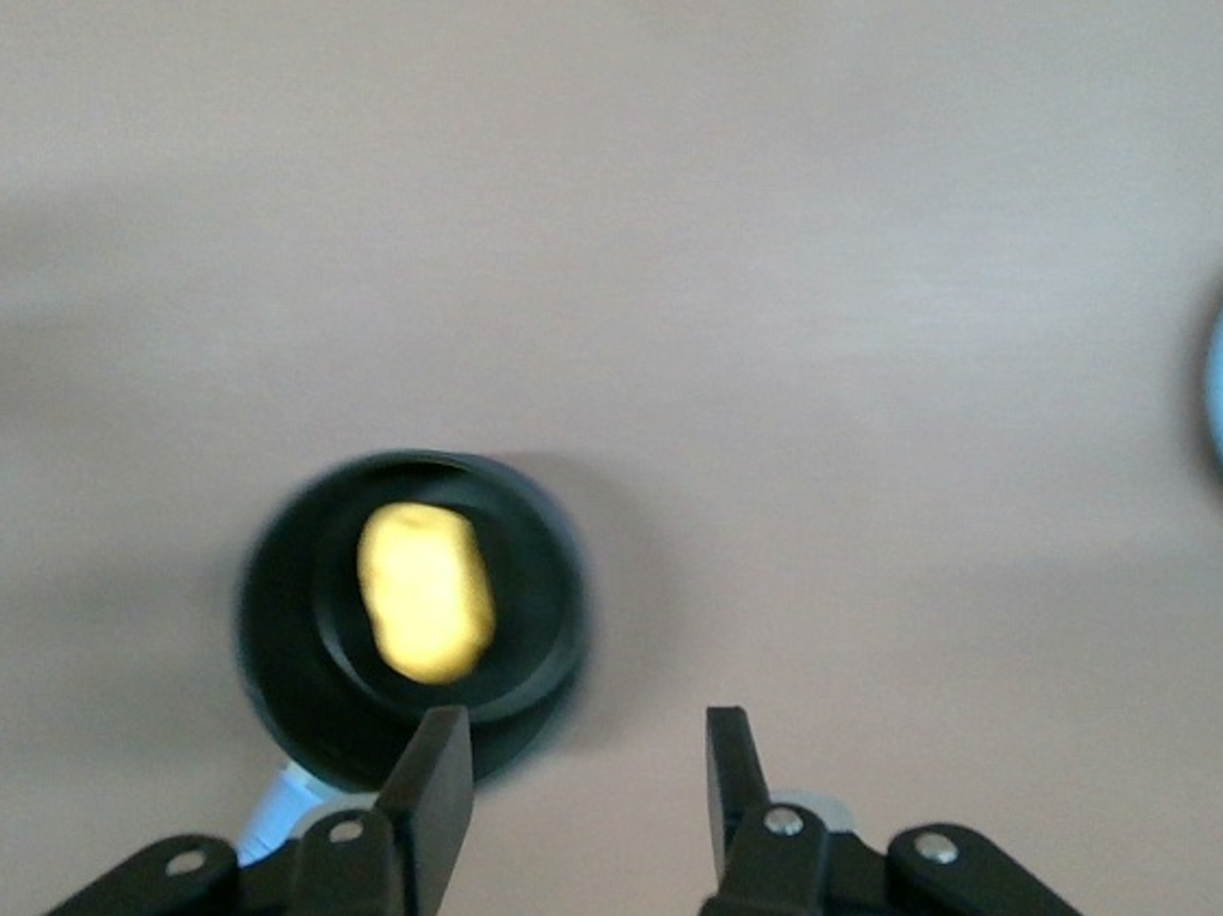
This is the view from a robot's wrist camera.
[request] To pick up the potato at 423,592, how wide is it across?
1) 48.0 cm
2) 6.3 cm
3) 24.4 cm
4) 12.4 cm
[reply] 2
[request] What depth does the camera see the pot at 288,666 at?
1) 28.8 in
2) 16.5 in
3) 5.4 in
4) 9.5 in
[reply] 2
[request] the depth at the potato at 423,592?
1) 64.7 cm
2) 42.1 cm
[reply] 2
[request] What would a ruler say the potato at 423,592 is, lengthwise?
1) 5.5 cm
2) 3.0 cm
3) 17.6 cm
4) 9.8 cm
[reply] 4
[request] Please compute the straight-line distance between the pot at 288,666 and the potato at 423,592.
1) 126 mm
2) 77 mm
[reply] 2
